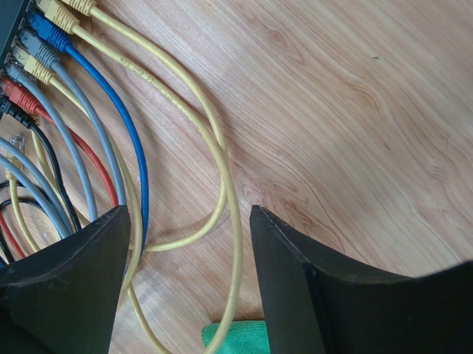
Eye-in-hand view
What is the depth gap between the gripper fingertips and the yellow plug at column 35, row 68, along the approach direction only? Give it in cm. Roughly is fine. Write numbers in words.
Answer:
thirteen centimetres
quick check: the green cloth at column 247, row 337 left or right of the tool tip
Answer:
right
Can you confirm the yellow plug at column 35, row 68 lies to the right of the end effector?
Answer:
no
